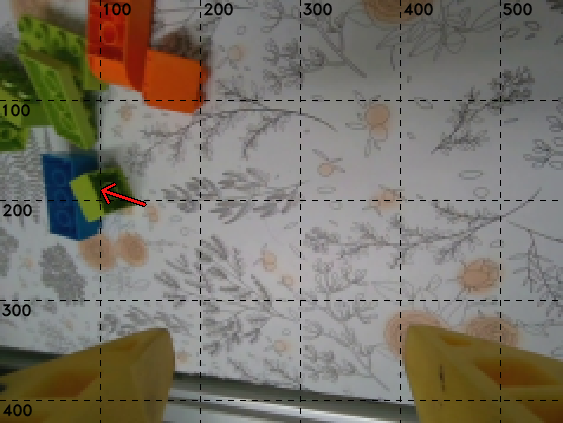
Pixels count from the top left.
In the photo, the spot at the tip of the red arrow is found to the left of the gripper.
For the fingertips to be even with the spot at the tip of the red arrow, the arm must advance 16.0 centimeters.
